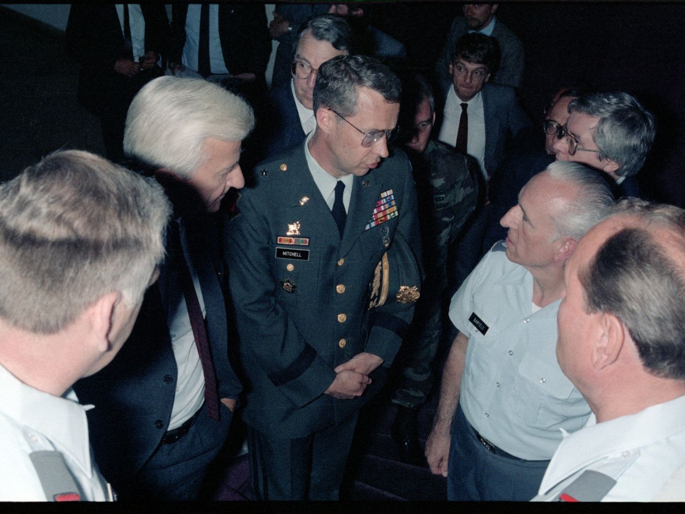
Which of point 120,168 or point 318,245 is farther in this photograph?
point 318,245

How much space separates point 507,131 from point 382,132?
1.46m

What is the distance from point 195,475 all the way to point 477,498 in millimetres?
891

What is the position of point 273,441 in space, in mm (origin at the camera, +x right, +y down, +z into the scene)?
(-249, 668, 1944)

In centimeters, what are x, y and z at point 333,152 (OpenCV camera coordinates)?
(-3, -35, 178)

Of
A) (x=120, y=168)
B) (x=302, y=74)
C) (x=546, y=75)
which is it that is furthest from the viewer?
(x=546, y=75)

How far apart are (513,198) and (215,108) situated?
1.34 metres

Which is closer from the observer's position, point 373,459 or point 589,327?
point 589,327

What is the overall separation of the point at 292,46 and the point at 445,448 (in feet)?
6.28

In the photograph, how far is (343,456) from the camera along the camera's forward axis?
2.13 metres

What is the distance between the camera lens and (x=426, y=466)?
250 cm

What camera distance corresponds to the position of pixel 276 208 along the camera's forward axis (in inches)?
68.4

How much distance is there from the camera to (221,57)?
101 inches

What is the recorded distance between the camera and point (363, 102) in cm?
173

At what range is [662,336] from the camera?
1.06 meters

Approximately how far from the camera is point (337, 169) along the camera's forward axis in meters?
1.80

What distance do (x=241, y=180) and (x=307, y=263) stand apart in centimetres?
35

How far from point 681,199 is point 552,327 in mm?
1341

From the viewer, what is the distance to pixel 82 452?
103 centimetres

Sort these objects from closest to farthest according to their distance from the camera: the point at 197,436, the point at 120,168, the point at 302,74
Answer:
the point at 120,168
the point at 197,436
the point at 302,74

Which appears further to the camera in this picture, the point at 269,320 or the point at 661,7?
the point at 661,7

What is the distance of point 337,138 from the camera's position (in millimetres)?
1754

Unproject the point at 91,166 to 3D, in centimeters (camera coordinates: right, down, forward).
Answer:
(-47, -17, 100)
